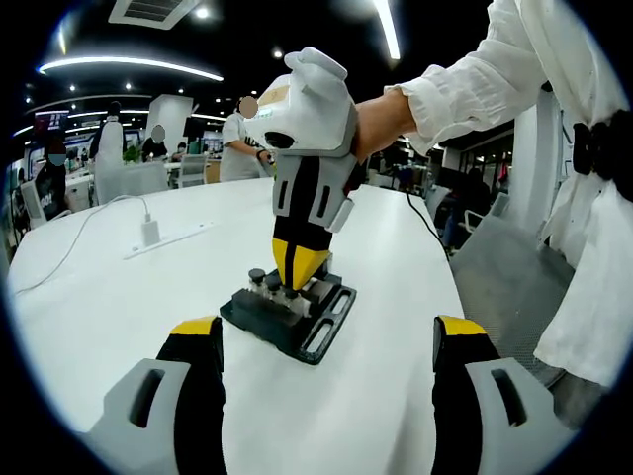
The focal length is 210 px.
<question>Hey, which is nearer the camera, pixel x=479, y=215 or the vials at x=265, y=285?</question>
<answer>The vials at x=265, y=285 is nearer.</answer>
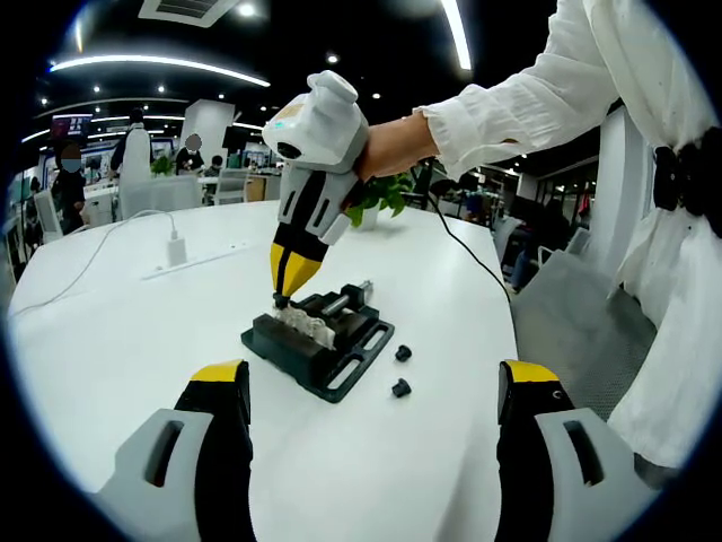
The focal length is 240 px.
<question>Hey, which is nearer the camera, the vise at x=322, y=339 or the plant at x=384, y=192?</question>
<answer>The vise is nearer.</answer>
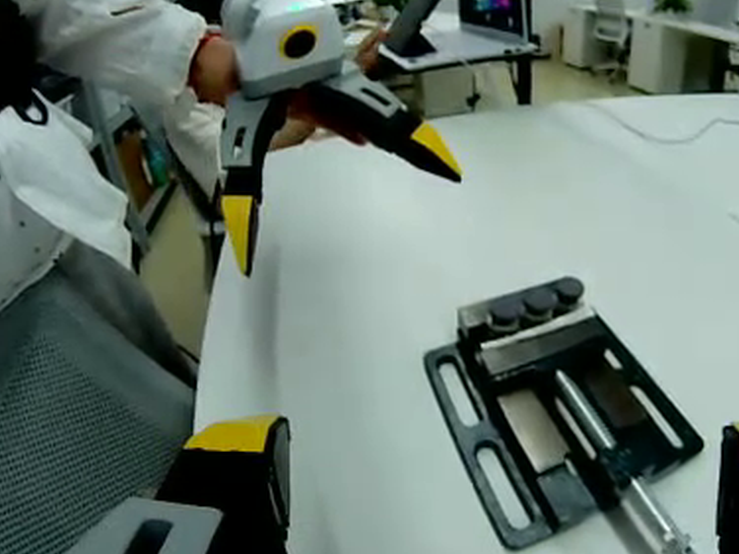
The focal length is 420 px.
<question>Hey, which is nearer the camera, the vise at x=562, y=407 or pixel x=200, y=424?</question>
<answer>The vise at x=562, y=407 is nearer.</answer>
